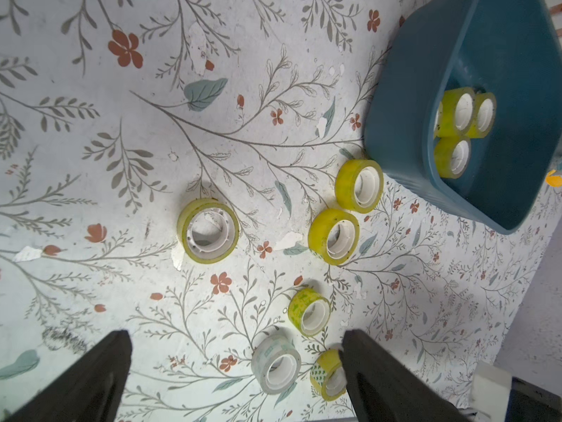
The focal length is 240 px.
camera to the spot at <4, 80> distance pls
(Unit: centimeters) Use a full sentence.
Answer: The estimated depth of the spot at <4, 80> from the camera is 9.7 centimetres.
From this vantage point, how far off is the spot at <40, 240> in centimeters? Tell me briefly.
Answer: The depth of the spot at <40, 240> is 11.8 centimetres.
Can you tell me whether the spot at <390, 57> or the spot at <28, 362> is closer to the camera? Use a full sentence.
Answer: Out of the spot at <390, 57> and the spot at <28, 362>, closest to the camera is the spot at <28, 362>.
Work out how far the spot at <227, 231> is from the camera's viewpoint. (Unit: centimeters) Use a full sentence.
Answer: The estimated depth of the spot at <227, 231> from the camera is 17.4 centimetres.
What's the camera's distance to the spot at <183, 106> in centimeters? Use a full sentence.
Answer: The spot at <183, 106> lies at roughly 14.8 centimetres from the camera.
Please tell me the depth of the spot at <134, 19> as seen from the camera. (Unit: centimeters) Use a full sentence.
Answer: From the viewpoint of this photo, the spot at <134, 19> is 12.3 centimetres away.
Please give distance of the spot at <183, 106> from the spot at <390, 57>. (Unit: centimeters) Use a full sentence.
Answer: Measured in 3D, the distance from the spot at <183, 106> to the spot at <390, 57> is 19.5 centimetres.
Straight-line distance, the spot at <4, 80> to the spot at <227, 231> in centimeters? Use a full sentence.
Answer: The spot at <4, 80> and the spot at <227, 231> sit about 14.6 centimetres from each other.
